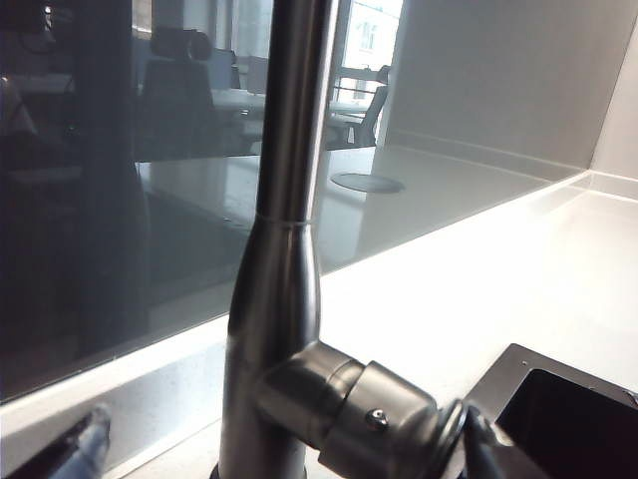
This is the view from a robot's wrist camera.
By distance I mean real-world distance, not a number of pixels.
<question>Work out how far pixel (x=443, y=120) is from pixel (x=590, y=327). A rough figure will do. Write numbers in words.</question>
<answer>Twenty-five centimetres</answer>
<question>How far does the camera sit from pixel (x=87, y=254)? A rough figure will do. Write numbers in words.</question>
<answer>Twenty-one centimetres</answer>
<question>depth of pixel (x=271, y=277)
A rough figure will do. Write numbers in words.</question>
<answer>Eighteen centimetres</answer>
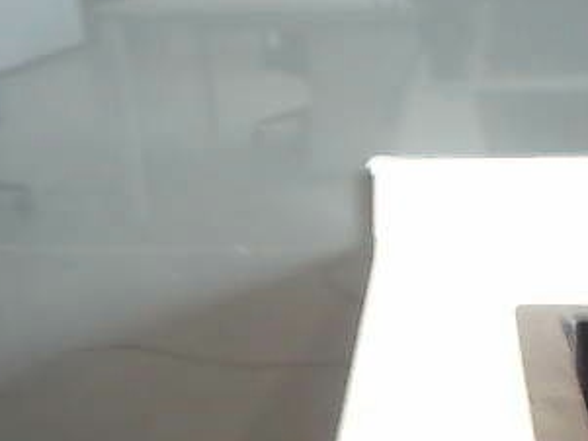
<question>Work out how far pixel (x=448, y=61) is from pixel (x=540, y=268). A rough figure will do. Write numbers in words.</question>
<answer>Fifteen centimetres</answer>
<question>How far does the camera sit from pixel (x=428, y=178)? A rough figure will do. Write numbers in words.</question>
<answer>Sixty-one centimetres</answer>
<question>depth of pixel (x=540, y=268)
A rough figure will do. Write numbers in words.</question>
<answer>Fifty-eight centimetres</answer>
